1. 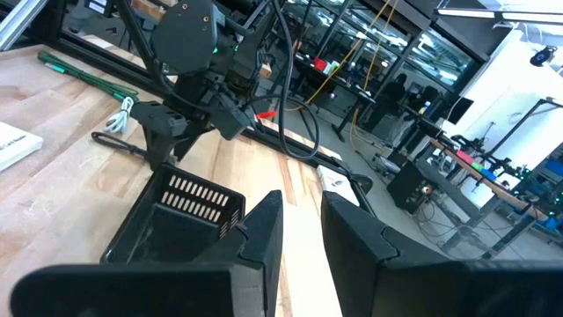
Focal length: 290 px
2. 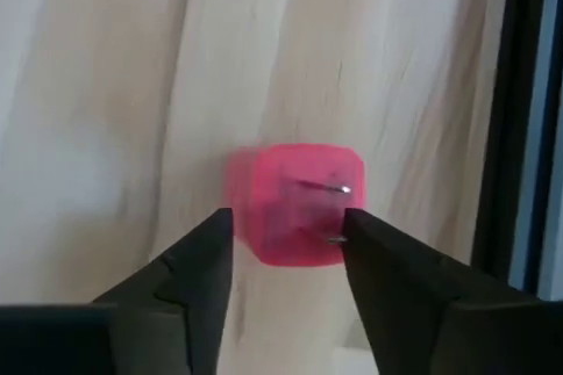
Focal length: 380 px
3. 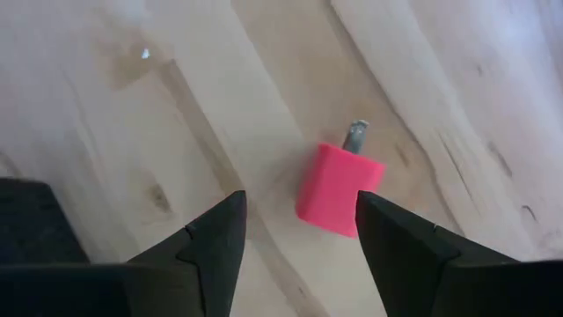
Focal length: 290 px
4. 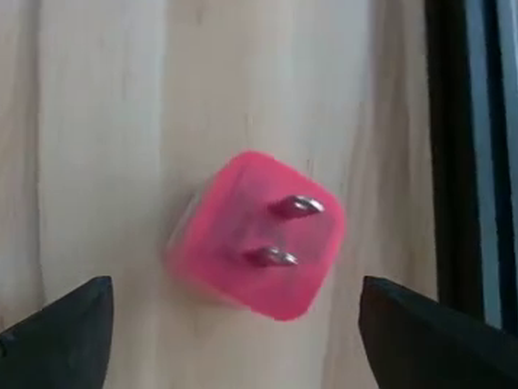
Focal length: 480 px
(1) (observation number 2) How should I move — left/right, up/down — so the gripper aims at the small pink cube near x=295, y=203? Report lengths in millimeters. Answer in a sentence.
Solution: To line the gripper up with the small pink cube near x=295, y=203, it should move 1 mm left and 9 mm up.
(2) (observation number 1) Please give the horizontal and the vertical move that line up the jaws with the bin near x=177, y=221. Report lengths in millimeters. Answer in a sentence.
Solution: Depth aside, aligning with the bin near x=177, y=221 needs a move of 134 mm left and 138 mm down.
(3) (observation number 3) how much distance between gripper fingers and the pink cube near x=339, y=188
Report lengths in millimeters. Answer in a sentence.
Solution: The distance from the fingertips to the pink cube near x=339, y=188 is 42 mm.
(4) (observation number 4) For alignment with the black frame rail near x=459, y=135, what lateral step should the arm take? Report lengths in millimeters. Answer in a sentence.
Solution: The horizontal offset in the image from the tool tip to the black frame rail near x=459, y=135 is 75 mm right.
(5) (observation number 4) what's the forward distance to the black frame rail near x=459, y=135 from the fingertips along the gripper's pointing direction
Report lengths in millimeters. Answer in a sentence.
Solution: Along the gripper's pointing direction, the black frame rail near x=459, y=135 lies ahead of the fingertips by 62 mm.
